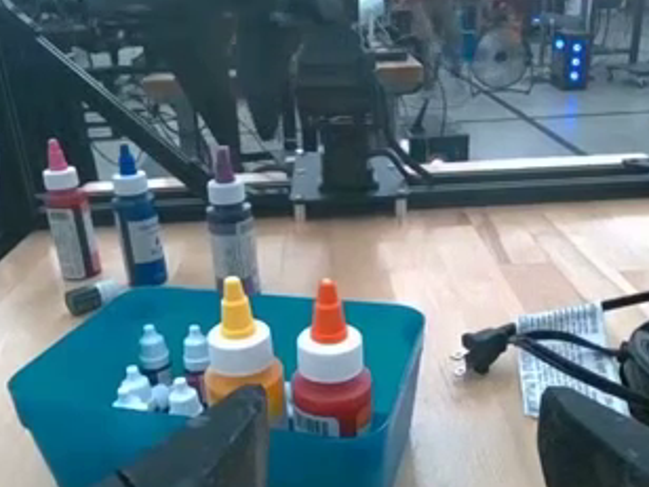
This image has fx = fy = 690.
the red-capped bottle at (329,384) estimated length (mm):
61
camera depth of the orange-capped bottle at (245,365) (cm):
28.1
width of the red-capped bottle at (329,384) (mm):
25
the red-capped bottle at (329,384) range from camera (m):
0.271
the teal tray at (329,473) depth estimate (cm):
27.7
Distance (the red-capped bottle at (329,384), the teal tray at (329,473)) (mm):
37
